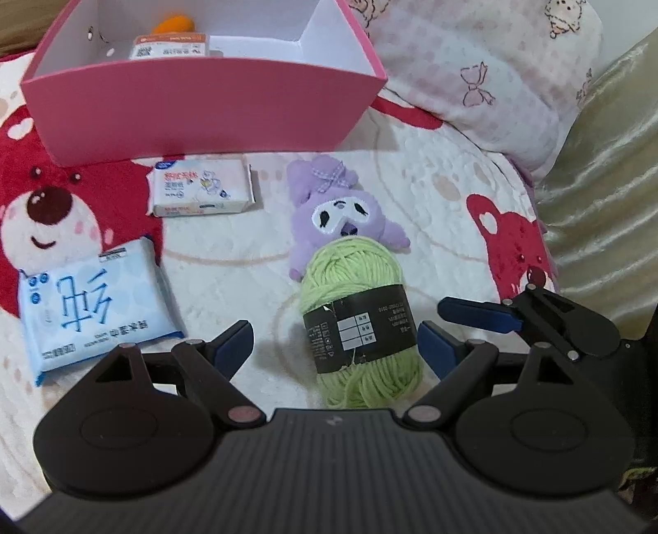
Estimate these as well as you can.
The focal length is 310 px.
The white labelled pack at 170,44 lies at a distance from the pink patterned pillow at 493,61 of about 424 millimeters.
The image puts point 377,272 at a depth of 196 millimeters.
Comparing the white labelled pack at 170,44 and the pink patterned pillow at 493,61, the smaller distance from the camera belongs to the white labelled pack.
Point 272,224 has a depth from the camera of 256 millimeters.
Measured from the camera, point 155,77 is 149 millimeters away.
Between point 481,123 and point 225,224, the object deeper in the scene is point 481,123.
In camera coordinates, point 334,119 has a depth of 257 millimeters.
